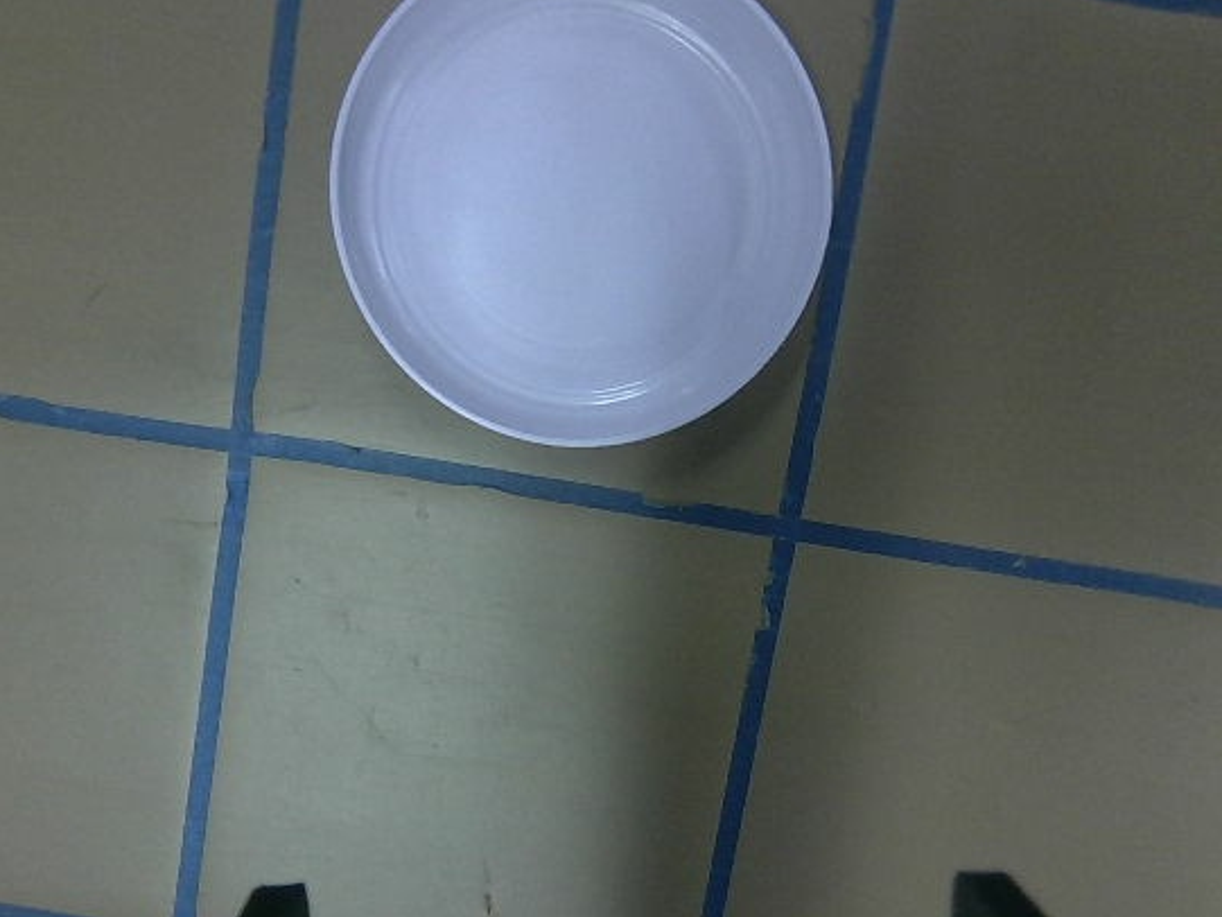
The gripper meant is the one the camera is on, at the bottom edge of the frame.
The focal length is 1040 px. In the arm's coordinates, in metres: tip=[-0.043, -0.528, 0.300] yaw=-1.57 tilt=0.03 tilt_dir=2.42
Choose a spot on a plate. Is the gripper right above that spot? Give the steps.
Plate: pixel (586, 184)
Where the gripper would land: (587, 564)
Offset right in the image ≈ 0.000 m
Offset up in the image ≈ 0.163 m
Image right, in the arm's axes = (cos(yaw), sin(yaw)) = (cos(-1.57), sin(-1.57)) = (0.001, -1.000)
Image up, in the arm's axes = (-sin(yaw), cos(yaw)) = (1.000, 0.001)
Move = offset right * image right + offset up * image up = 0.000 * (0.001, -1.000) + 0.163 * (1.000, 0.001) = (0.163, 0.000) m
New position = tip + move = (-0.043, -0.528) + (0.163, 0.000) = (0.120, -0.528) m
Distance to move = sqrt(0.163^2 + 0.000^2) = 0.163 m
Lined up (within 0.02 m)? 0.163 >= 0.02, so no
